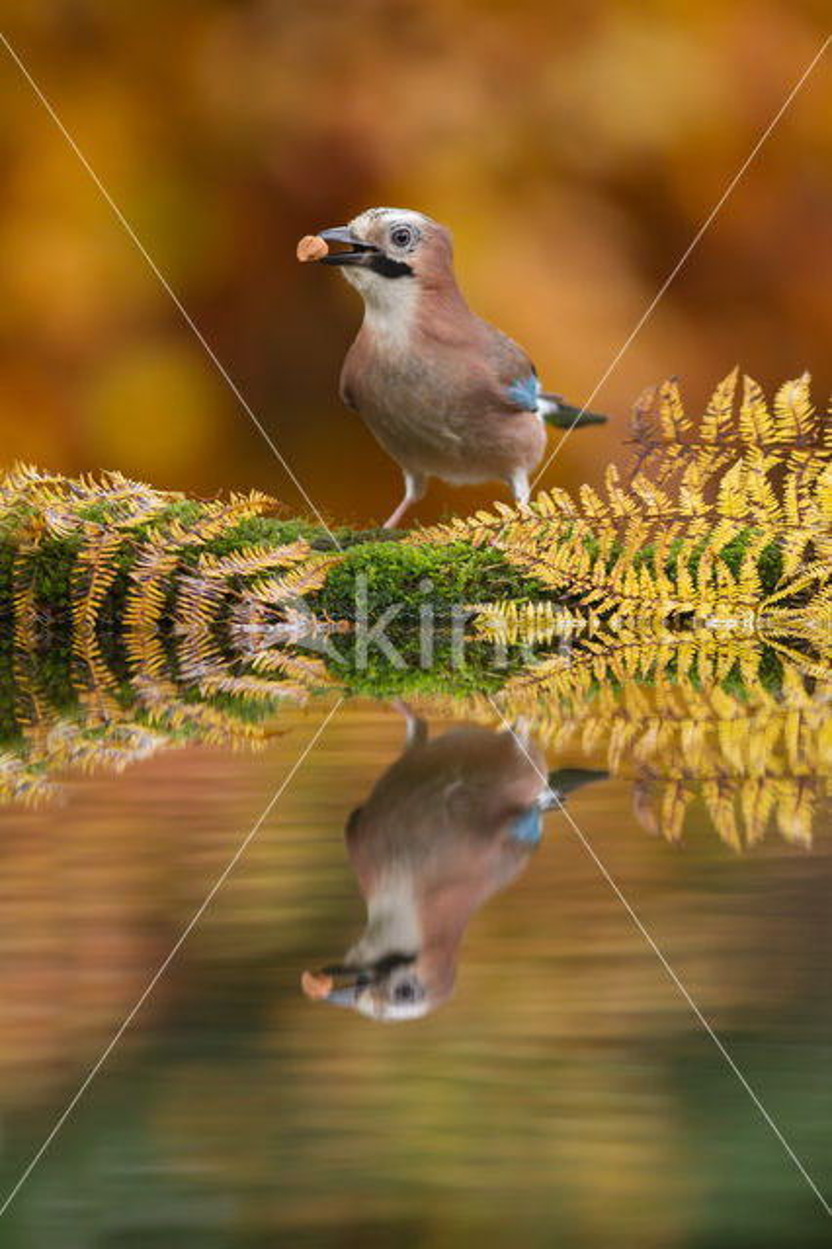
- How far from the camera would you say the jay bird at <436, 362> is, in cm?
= 143
